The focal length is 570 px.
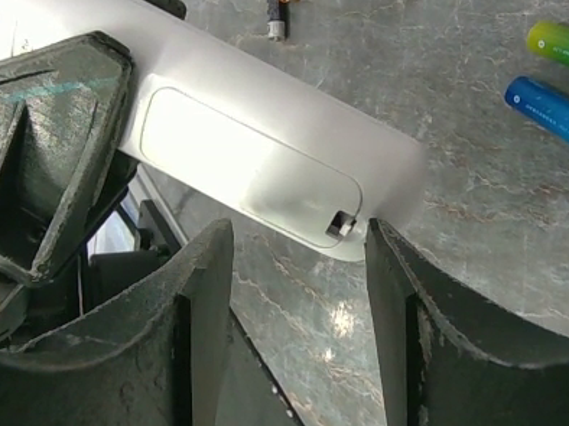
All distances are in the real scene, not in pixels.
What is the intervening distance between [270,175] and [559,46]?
0.297 feet

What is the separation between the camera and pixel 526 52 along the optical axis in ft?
0.573

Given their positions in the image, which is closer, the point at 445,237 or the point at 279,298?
the point at 445,237

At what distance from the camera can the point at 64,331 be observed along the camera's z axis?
8.4cm

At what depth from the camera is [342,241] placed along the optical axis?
0.499 feet

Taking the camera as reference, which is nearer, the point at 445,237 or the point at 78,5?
the point at 78,5

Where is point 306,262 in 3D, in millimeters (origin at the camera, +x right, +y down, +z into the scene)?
(12, 25, 300)

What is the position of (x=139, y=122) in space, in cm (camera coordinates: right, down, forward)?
(-3.8, -2.4, 14.8)

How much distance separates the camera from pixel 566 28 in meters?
0.155

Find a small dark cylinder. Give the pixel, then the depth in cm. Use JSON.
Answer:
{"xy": [273, 10], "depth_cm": 30.4}

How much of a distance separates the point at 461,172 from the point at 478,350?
0.473 feet

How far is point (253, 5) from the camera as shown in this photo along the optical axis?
0.344 m

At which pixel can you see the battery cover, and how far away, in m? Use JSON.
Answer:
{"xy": [236, 155], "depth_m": 0.145}

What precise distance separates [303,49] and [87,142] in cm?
17.2

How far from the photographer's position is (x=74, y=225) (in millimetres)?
168

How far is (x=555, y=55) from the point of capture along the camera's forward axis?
0.512 feet

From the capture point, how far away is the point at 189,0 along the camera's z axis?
443 millimetres

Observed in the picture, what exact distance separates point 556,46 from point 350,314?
15.5cm

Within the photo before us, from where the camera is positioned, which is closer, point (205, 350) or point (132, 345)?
point (132, 345)
